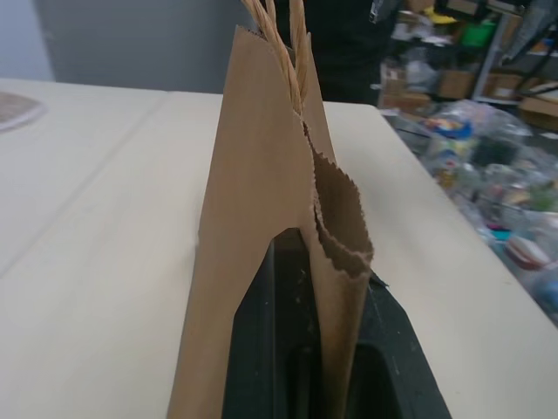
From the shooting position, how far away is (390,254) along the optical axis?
28.8cm

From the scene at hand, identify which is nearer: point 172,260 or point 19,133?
point 172,260

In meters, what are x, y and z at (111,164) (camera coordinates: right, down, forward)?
(-0.184, -0.051, 0.368)

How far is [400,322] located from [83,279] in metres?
0.232

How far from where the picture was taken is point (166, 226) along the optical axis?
0.287 metres

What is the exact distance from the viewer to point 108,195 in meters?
0.319

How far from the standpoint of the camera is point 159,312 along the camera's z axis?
21.5 centimetres

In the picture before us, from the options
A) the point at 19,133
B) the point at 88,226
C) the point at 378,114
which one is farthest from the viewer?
the point at 378,114

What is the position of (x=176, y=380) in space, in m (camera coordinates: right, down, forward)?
(-0.056, 0.089, 0.181)

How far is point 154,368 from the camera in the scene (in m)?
0.184

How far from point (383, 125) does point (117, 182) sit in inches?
16.27

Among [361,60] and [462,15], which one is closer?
[462,15]

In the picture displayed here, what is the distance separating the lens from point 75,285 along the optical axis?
229 mm

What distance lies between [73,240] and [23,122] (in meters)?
0.276

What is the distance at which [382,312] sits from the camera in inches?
2.59

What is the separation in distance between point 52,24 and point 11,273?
2.593 ft

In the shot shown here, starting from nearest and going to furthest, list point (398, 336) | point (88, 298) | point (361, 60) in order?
point (398, 336) < point (88, 298) < point (361, 60)

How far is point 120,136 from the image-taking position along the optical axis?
0.427 metres

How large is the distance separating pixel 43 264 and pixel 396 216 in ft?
0.981

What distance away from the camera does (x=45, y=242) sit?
261 millimetres

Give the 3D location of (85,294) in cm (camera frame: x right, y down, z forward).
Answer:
(-12.8, 5.4, 22.3)

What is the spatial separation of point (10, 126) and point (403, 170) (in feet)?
1.607
